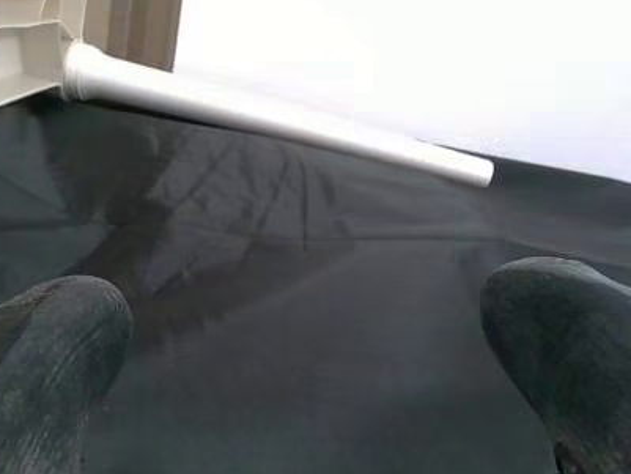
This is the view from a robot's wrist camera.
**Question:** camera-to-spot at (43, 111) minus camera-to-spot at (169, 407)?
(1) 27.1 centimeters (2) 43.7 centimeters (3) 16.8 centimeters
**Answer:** (1) 27.1 centimeters

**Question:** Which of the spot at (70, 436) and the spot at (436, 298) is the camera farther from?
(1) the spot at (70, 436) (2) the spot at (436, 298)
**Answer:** (2) the spot at (436, 298)

